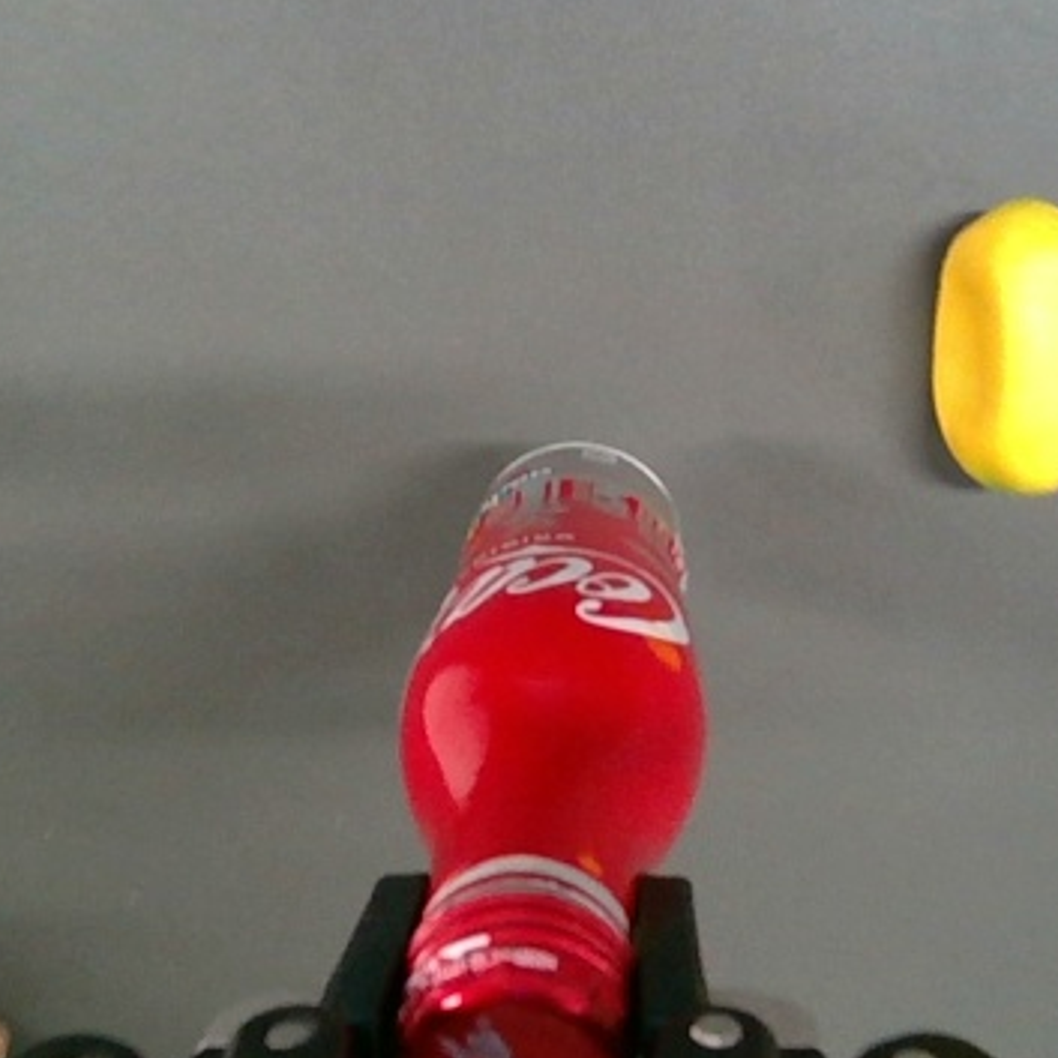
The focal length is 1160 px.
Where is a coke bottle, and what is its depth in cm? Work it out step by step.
Position in the image: (552, 702)
Edges: (416, 807), (689, 811)
Size in the image = sqrt((689 - 416)**2 + (811 - 807)**2) = 273 px
True size ~ 4.0 cm
Distance = focal length * true size / size in the image = 1160 * 4.0 / 273 = 17.0 cm
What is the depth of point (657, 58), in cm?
32.0
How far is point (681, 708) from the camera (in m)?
0.178
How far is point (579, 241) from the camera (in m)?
0.337
